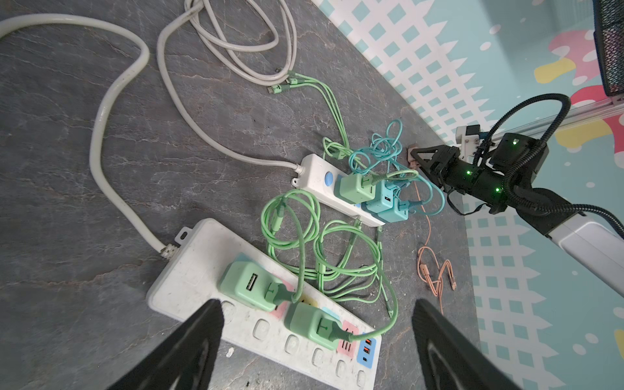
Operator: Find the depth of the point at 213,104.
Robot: 26.2 cm
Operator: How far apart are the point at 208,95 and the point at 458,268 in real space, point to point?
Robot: 74.2 cm
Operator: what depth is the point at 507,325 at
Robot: 64.3 cm
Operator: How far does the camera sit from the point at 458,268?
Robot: 64.1 cm
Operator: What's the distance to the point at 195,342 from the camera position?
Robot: 7.8 cm
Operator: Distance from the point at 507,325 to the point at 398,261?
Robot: 50.3 cm
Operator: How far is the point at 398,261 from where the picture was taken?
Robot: 44.7 cm
